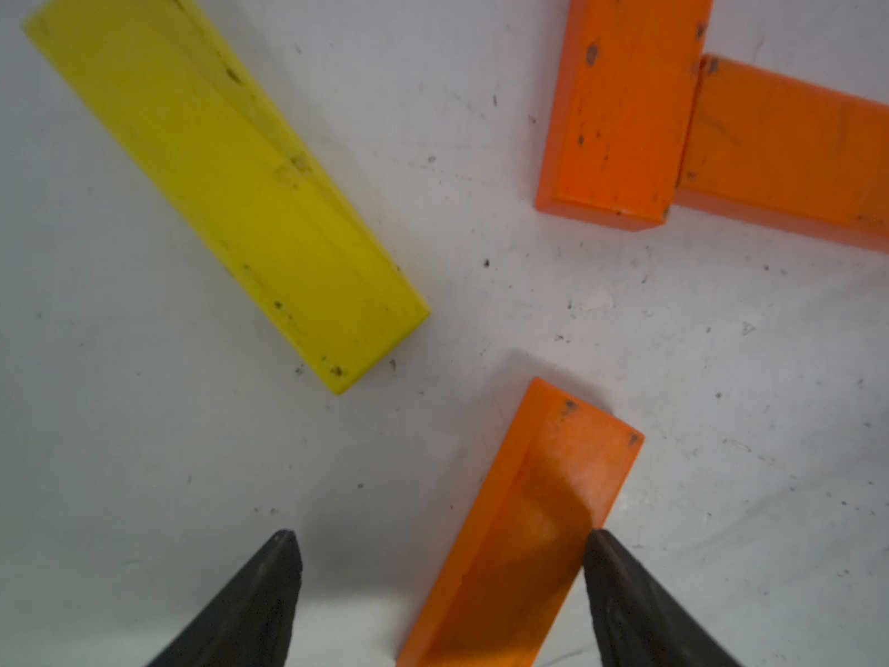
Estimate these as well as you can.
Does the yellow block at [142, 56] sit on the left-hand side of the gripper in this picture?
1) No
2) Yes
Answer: 2)
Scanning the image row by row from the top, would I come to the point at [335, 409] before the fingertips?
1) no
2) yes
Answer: 2)
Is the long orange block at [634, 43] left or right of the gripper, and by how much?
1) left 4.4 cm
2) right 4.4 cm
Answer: 2)
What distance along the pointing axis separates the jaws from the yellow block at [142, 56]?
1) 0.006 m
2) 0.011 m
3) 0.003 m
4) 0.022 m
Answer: 4)
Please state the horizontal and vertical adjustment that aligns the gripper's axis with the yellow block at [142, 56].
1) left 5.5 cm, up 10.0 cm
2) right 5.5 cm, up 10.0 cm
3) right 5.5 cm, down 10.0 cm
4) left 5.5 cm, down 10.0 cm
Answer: 1)
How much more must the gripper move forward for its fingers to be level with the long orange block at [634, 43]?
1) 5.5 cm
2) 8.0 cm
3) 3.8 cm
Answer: 3)
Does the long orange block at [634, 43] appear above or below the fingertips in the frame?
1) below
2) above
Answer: 2)
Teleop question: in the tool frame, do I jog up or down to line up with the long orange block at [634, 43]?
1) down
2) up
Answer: 2)
